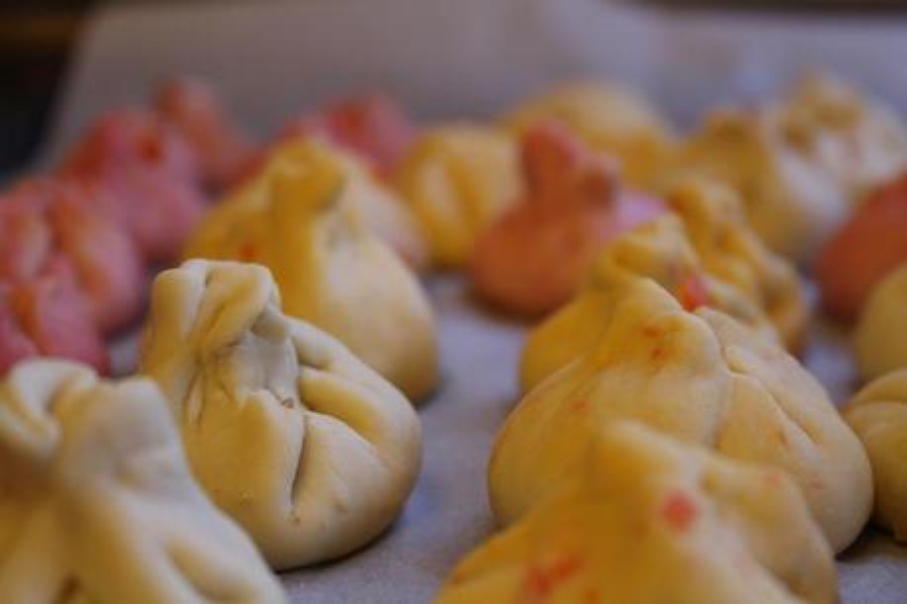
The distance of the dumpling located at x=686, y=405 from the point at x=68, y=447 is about 9.3 centimeters.
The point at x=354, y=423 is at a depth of 35.7 centimeters.
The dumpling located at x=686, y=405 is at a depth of 33.0 centimeters.
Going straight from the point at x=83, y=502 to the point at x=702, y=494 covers 8.3 centimeters.
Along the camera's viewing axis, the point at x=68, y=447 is 29.4 centimeters out.
